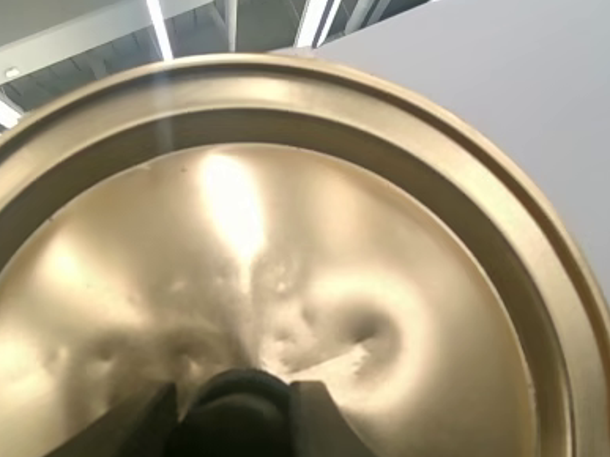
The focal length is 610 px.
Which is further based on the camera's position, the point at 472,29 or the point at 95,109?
the point at 472,29

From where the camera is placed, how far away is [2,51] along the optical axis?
2744mm

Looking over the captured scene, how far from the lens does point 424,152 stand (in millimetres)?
135

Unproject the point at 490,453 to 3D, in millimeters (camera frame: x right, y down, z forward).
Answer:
(42, 51, 137)

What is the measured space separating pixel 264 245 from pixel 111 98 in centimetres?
4.7

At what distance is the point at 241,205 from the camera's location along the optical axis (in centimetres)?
14.3

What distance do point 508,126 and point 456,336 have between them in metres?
0.285

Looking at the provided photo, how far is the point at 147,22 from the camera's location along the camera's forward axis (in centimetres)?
293.9

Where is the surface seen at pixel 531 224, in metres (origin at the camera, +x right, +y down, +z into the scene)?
(0.049, -0.001, 0.132)

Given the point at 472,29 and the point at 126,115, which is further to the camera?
the point at 472,29

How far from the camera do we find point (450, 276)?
0.141 metres

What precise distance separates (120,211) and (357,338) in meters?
0.061

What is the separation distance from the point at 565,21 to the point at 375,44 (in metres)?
0.125

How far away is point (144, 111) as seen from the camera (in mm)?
136

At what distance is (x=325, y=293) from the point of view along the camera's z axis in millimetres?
140

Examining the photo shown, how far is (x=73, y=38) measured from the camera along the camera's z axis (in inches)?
111.59

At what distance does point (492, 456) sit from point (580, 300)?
0.041 metres

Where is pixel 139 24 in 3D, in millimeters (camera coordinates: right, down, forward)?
(-786, -968, 2930)

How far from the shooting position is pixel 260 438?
115 mm

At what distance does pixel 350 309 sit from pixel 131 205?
0.055m
